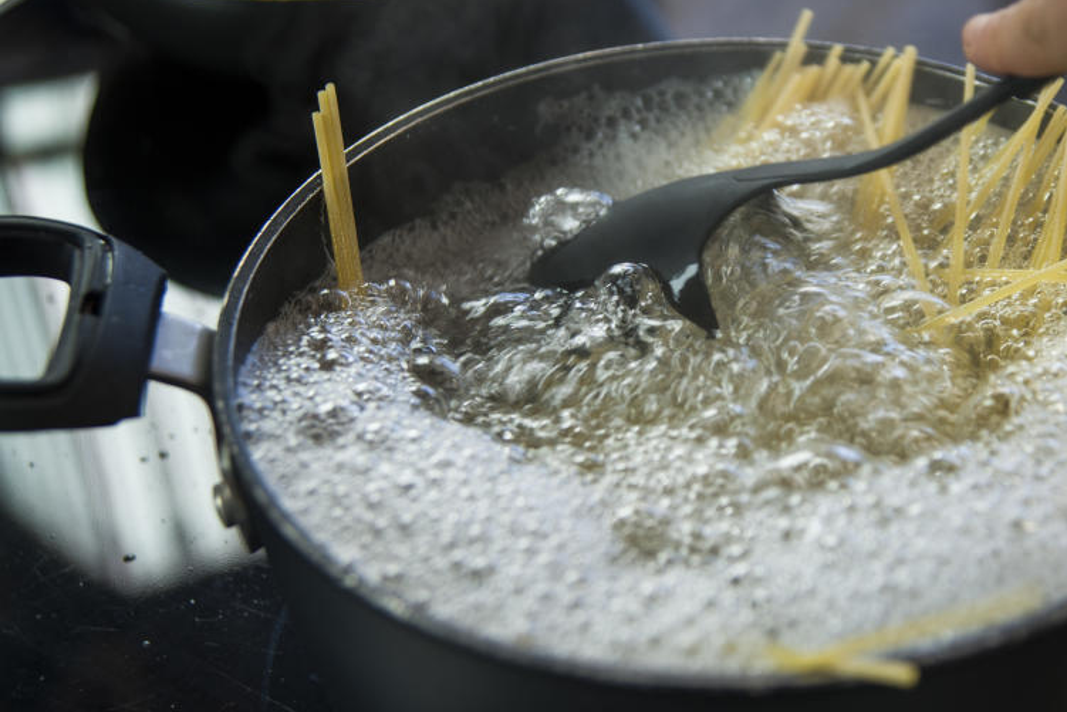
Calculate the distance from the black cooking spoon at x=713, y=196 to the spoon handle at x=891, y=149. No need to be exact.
Close to 52 millimeters.

